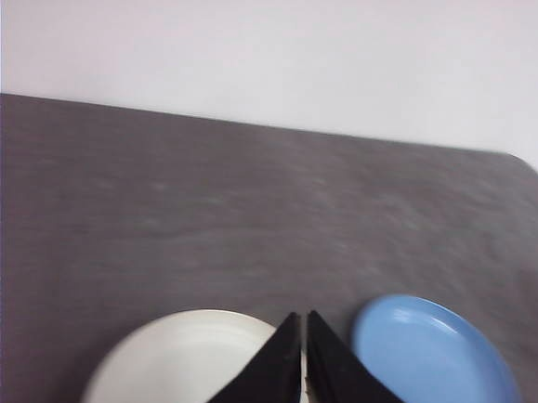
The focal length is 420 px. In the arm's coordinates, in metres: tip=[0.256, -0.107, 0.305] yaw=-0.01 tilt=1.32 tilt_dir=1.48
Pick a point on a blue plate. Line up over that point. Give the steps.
Blue plate: pixel (436, 370)
Where the gripper would land: below the picture
Offset right in the picture ≈ 0.246 m
Offset up in the picture ≈ 0.218 m
Picture right, in the arm's axes = (cos(yaw), sin(yaw)) = (cos(-0.01), sin(-0.01)) = (1.000, -0.010)
Picture up, in the arm's axes = (-sin(yaw), cos(yaw)) = (0.010, 1.000)
Move = offset right × picture right + offset up × picture up = 0.246 × (1.000, -0.010) + 0.218 × (0.010, 1.000) = (0.248, 0.216) m
Target = tip + move = (0.256, -0.107) + (0.248, 0.216) = (0.504, 0.109) m
Length of the move = √(0.248² + 0.216²) = 0.329 m
Lined up before the move (within 0.02 m)? 0.329 ≥ 0.02, so no
